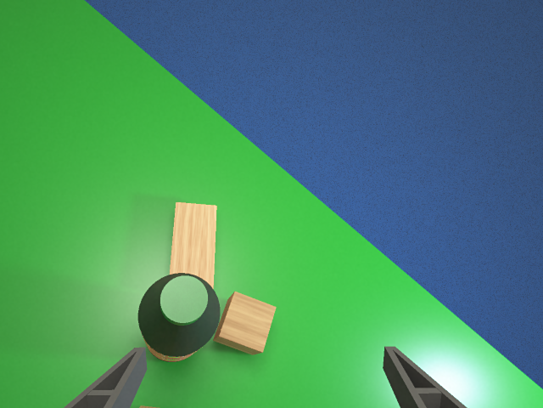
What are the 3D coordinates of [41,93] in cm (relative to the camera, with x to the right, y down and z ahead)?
(-29.4, -14.1, 47.5)

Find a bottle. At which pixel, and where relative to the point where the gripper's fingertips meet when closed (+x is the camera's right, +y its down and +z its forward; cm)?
(178, 310), offset (-5.7, 1.6, 11.0)

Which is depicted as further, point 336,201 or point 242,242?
point 336,201

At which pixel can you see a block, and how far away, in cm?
[244,324], 37.8 cm

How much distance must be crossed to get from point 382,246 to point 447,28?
5.161 feet

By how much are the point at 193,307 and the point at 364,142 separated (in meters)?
1.563

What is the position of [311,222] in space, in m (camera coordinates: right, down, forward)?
(0.054, 0.025, 0.502)

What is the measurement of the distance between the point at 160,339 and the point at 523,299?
68.73 inches

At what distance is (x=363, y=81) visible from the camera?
1.855m

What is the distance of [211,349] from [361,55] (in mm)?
1866

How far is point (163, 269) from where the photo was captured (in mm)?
426

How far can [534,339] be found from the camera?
1.491 meters

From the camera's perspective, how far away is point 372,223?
1.517 metres

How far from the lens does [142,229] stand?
43.8cm

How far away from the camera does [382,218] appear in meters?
1.539

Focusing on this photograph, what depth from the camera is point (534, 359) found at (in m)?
1.455

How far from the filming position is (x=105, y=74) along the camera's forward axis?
513 millimetres
